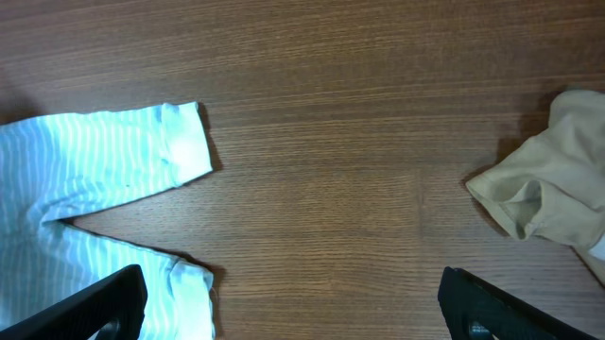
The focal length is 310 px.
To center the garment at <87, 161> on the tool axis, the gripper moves 205 millimetres to the left and 44 millimetres down.
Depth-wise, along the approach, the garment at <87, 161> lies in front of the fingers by 195 millimetres.
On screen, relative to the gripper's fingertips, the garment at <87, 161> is higher.
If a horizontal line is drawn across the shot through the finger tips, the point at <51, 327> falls below it.
